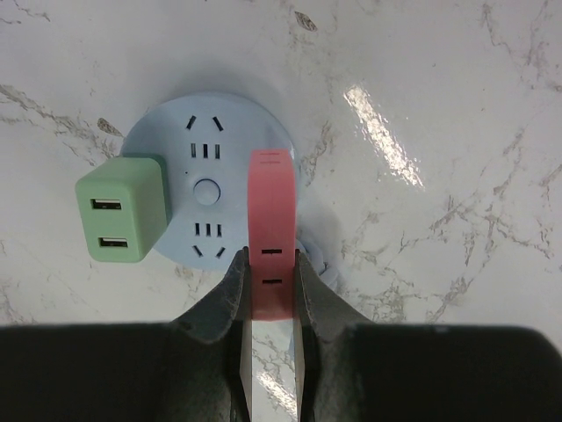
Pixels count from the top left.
Prompt: what depth is the surface at [94, 164] at
A rough figure will do.
Response: 21 centimeters

Prompt: what depth is the surface at [221, 305] at
A rough figure will do.
Response: 9 centimeters

Prompt: what depth is the surface at [414, 47] at
A rough figure will do.
Response: 18 centimeters

Prompt: what depth is the surface at [129, 40] at
A rough figure will do.
Response: 18 centimeters

Prompt: what depth is the surface at [337, 129] at
A rough figure will do.
Response: 20 centimeters

Prompt: what depth is the surface at [474, 45] at
A rough figure will do.
Response: 18 centimeters

Prompt: Could you check if the surface at [428, 241] is closer to the camera than 28 centimeters? Yes or no?
Response: yes

Prompt: Judging from the image, how far is the surface at [129, 40] from the surface at [474, 45]? A rough figure will do.
Response: 18 centimeters

